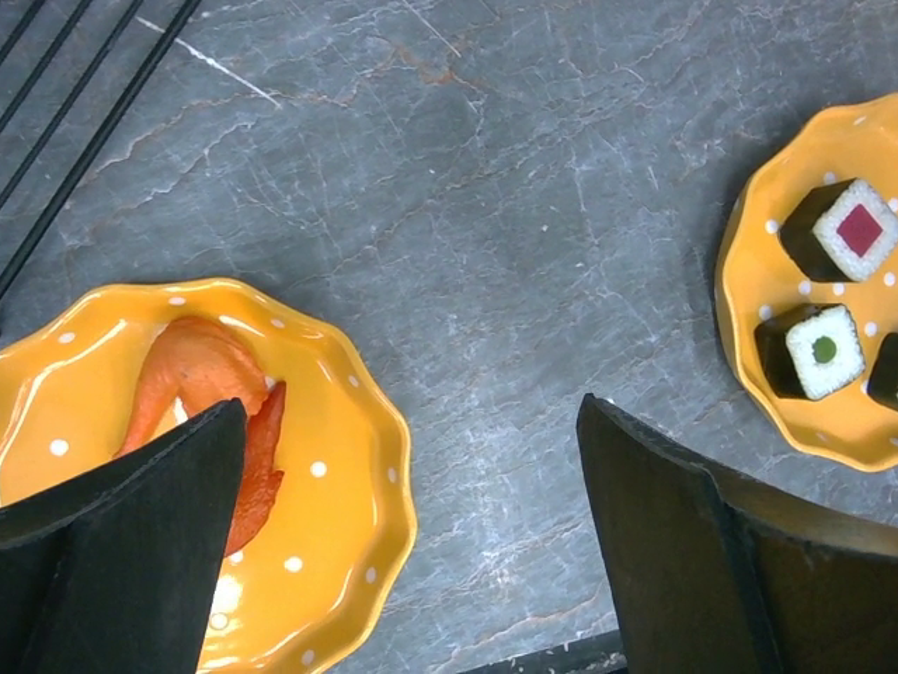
- remaining fingertip advance to the sushi plate located at (888, 141)? Round it.
- 0.21 meters
- Relative to the gripper, how far over to the left or right is the sushi plate located at (888, 141)? Round it.
- 0.26 meters to the right
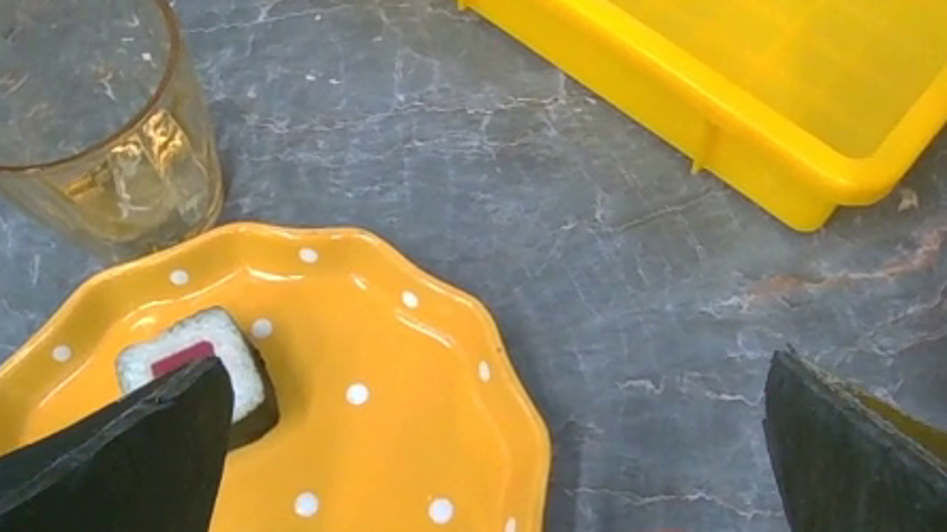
- remaining fingertip advance to the dotted yellow plate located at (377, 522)? Round it.
- 0.05 meters
- Relative to the gripper, how far over to the left or right is the dotted yellow plate? Round it.
- 0.04 meters to the left
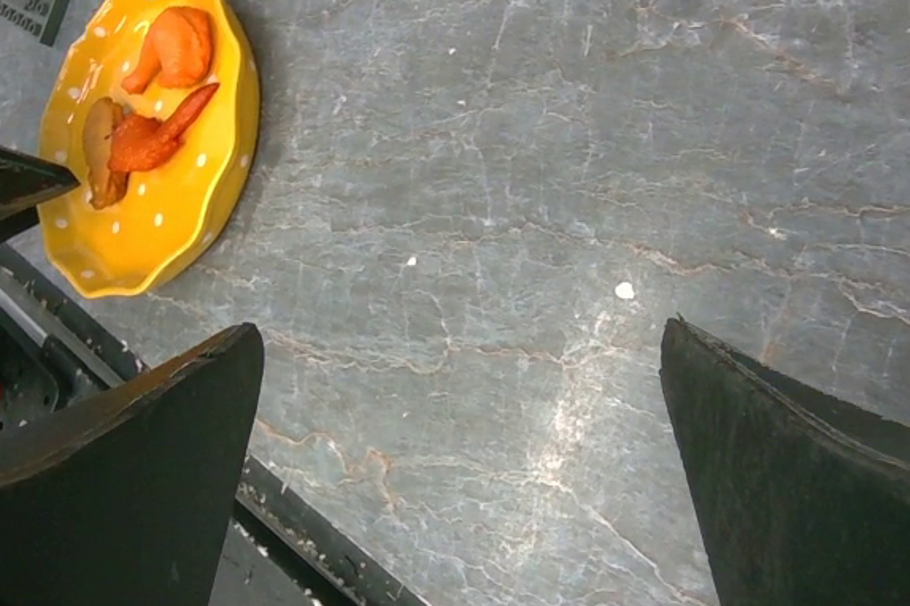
- remaining fingertip advance to the dotted yellow plate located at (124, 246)? Round it.
- 0.18 meters
- Relative to the gripper, how far over to the left or right is the dotted yellow plate? Round it.
- 0.20 meters to the left
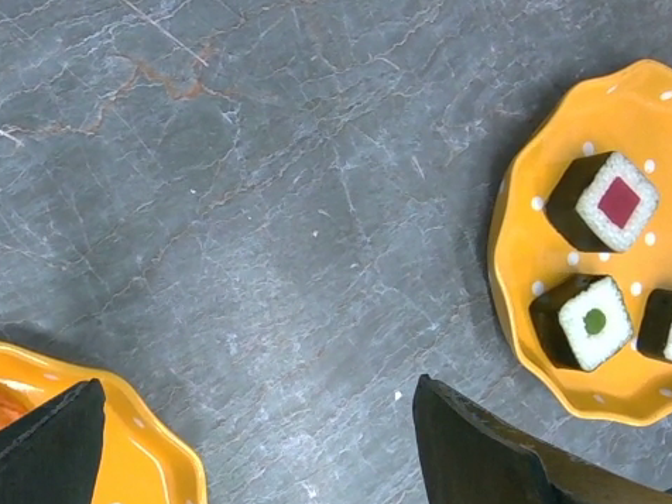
- remaining fingertip advance to the sushi plate located at (647, 112)? Round it.
- 0.22 meters
- Relative to the gripper, how far over to the left or right is the sushi plate located at (647, 112)? Round it.
- 0.22 meters to the right
